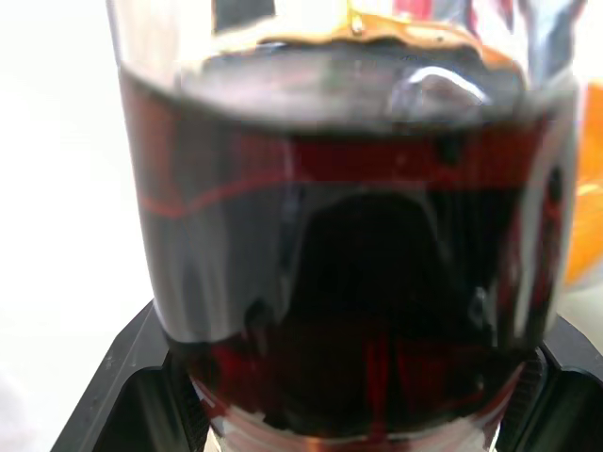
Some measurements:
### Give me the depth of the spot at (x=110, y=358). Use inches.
2.4 in

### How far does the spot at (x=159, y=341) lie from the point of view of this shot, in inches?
2.6 in

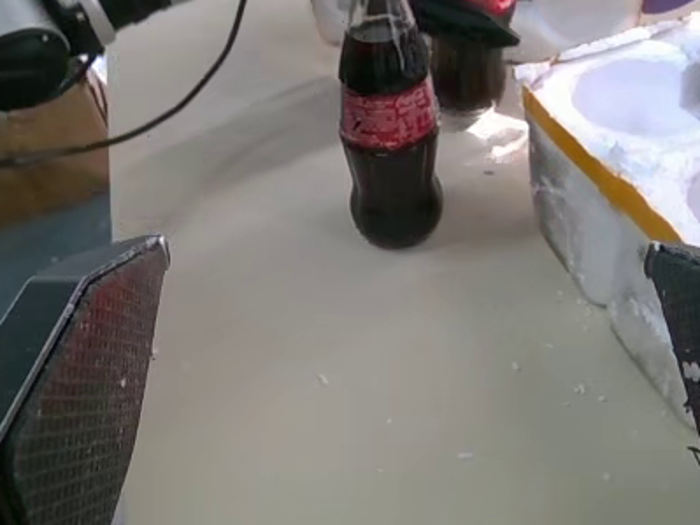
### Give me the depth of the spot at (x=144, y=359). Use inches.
3.5 in

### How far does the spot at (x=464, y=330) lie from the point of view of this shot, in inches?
14.9 in

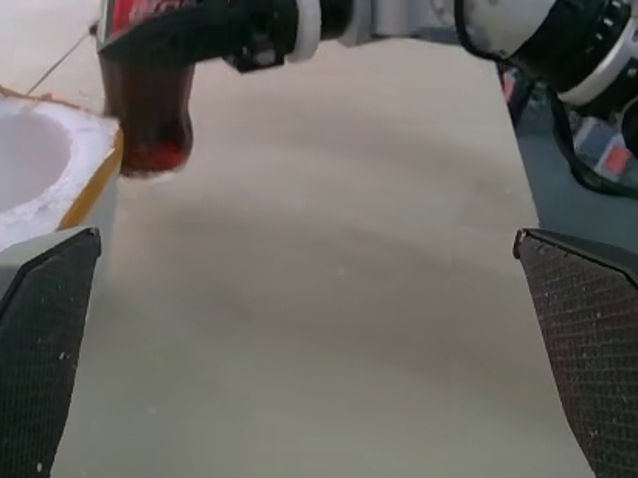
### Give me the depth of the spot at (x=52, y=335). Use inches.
3.1 in

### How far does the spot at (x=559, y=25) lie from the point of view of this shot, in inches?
13.4 in

